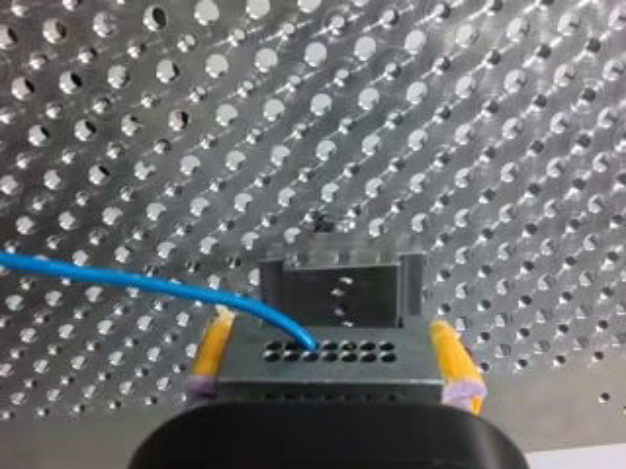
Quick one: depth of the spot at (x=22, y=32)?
23 centimeters.
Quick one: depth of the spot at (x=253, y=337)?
12 centimeters.
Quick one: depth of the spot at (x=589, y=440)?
33 centimeters.
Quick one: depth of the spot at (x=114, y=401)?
32 centimeters.
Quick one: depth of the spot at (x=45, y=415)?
32 centimeters.
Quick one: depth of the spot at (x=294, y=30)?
23 centimeters.
